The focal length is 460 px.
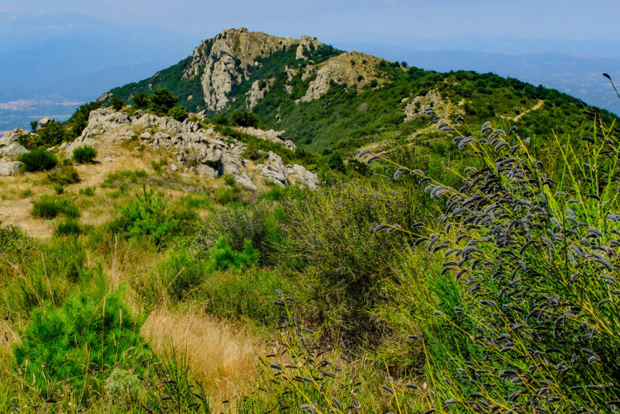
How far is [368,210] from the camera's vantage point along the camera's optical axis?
16.6 feet

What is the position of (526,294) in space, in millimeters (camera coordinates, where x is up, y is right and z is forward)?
(-324, 797, 1910)

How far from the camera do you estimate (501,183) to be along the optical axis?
1963 millimetres

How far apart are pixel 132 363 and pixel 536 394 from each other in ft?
8.39

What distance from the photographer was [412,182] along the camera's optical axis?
4.87 meters

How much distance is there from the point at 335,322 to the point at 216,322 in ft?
3.77

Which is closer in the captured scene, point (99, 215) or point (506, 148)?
point (506, 148)

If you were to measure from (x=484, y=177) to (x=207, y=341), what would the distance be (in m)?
2.71

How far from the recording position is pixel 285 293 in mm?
4769

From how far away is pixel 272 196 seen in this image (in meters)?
11.0

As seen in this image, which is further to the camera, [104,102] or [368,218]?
[104,102]

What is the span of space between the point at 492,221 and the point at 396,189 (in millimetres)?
3571

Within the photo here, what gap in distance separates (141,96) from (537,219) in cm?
3218

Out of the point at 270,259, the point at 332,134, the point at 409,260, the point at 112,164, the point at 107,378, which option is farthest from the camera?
the point at 332,134

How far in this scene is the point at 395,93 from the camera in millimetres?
57731

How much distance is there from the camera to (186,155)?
16.4 metres

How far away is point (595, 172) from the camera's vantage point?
7.33 feet

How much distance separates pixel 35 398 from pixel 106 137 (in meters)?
18.5

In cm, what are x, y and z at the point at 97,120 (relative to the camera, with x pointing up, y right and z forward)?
(441, -1095, 2187)

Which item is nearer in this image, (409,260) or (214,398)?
(214,398)

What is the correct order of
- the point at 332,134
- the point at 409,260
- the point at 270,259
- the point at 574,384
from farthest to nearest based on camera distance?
the point at 332,134
the point at 270,259
the point at 409,260
the point at 574,384

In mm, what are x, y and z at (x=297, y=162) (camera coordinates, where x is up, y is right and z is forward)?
(2423, -802, 24249)

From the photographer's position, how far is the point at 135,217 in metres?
7.71
